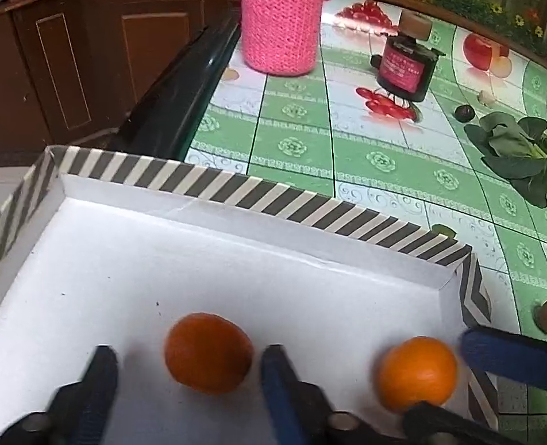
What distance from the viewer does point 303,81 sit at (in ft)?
1.08

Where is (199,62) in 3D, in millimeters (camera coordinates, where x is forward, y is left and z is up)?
(323, 66, 161)

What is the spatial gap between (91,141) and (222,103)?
127.7 cm

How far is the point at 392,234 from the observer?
0.17m

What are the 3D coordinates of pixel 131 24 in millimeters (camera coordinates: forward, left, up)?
(995, 428, 685)

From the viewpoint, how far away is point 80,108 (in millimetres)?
1181

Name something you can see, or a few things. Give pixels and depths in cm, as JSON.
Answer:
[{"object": "darker orange", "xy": [208, 360], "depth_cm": 11.1}, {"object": "small dark jar", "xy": [404, 69], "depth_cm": 31.9}, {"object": "pink knitted sleeve", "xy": [281, 22], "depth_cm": 28.4}, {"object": "white tray", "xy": [263, 206], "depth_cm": 16.5}]

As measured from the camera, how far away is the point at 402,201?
0.762 feet

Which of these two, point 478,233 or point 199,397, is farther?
point 478,233

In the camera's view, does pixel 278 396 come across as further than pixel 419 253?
No

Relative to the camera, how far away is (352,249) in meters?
0.17

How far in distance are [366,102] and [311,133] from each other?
0.09 m

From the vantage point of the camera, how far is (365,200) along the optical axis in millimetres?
228

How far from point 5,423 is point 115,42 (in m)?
1.26

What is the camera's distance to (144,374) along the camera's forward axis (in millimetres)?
124

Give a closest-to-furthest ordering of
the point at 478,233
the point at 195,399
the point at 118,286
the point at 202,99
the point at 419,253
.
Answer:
the point at 195,399
the point at 118,286
the point at 419,253
the point at 478,233
the point at 202,99

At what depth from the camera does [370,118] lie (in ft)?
0.98

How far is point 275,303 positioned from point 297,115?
178mm
